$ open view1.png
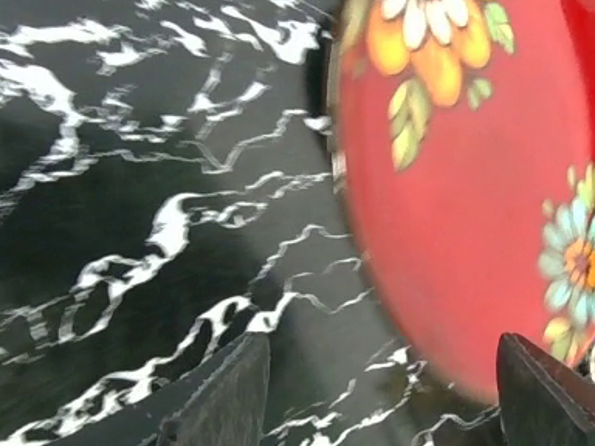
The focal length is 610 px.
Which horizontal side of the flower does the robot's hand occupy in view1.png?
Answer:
left
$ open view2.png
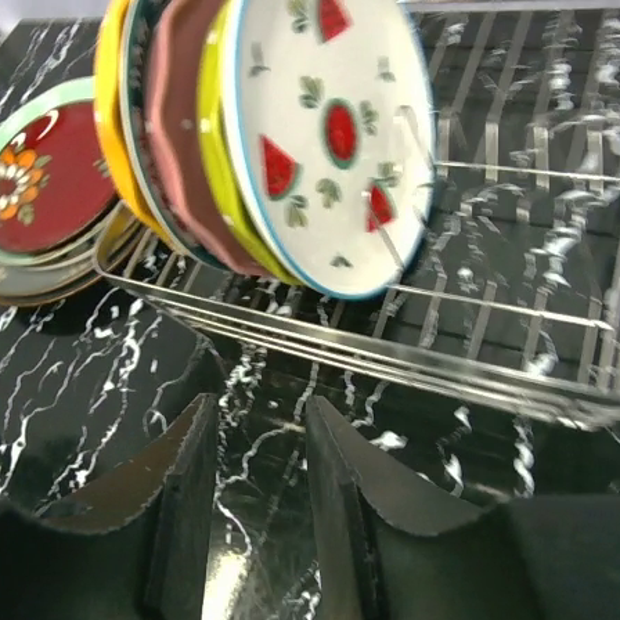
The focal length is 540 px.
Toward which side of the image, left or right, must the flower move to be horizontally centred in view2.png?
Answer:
right
